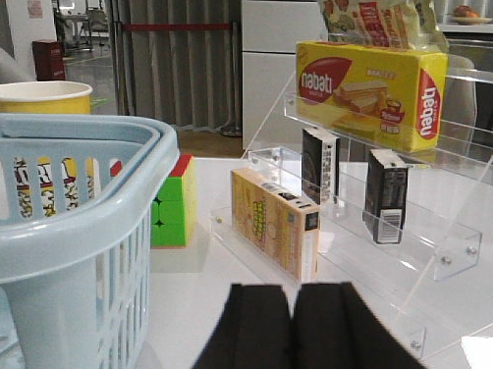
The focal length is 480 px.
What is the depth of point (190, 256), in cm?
56.2
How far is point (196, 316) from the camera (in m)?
0.456
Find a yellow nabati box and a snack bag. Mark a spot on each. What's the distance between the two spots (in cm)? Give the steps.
Yellow nabati box: pixel (376, 94), depth ≈ 48.3 cm
Snack bag: pixel (380, 9), depth ≈ 49.9 cm
Difference across the image ≈ 9.1 cm
Depth difference = 49.9 - 48.3 = 1.6 cm
Total distance = √(difference across the image² + depth difference²) = √(9.1² + 1.6²) = 9.2 cm
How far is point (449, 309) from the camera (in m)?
0.474
